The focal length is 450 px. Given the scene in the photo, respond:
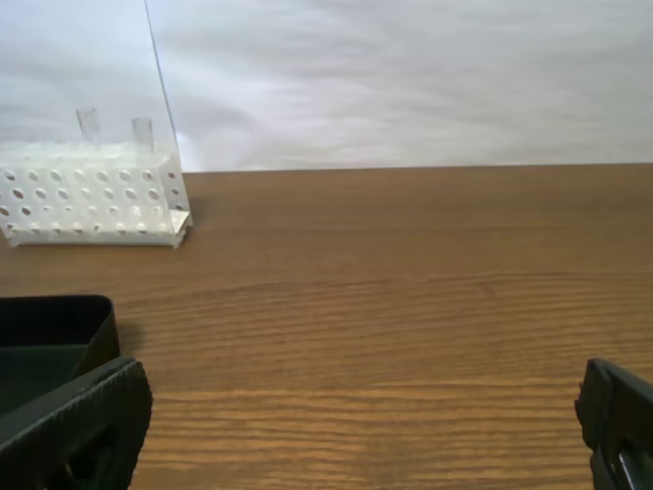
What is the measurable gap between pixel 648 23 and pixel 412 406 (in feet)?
1.828

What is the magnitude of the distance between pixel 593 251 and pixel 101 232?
0.504 metres

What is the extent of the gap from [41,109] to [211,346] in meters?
0.447

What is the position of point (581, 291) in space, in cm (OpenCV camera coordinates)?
(22.8, 4.2, 37.7)

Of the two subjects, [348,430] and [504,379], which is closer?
[348,430]

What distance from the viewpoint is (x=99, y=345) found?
304mm

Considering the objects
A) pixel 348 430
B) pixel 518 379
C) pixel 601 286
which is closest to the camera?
pixel 348 430

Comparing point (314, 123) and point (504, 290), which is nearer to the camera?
point (504, 290)

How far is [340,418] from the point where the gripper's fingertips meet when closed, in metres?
0.206

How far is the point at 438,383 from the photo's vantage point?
0.304 metres

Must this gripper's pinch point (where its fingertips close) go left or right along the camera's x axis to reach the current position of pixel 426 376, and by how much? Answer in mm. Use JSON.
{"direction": "right", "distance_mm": 63}

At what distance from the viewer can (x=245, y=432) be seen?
28.3cm

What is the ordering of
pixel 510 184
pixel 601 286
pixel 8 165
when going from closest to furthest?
pixel 601 286 < pixel 8 165 < pixel 510 184

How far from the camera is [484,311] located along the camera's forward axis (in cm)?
36.4

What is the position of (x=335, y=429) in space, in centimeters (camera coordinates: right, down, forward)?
(0.6, 11.7, 28.0)

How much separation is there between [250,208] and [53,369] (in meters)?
0.268

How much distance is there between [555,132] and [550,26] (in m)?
0.140

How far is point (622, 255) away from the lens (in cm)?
42.2

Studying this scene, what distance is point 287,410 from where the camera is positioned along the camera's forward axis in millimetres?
294

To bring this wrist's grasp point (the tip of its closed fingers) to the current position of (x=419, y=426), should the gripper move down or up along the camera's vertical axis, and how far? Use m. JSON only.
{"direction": "down", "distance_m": 0.085}

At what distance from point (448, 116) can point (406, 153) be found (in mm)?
75

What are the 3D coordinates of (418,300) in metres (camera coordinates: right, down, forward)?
(0.080, 0.048, 0.381)

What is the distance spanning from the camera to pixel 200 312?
1.255 ft

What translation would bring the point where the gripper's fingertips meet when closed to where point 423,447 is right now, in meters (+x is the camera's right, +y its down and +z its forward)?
(0.050, 0.093, 0.167)

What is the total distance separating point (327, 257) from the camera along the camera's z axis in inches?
17.45

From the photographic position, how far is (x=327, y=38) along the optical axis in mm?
540

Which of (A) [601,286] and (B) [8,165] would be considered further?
(B) [8,165]
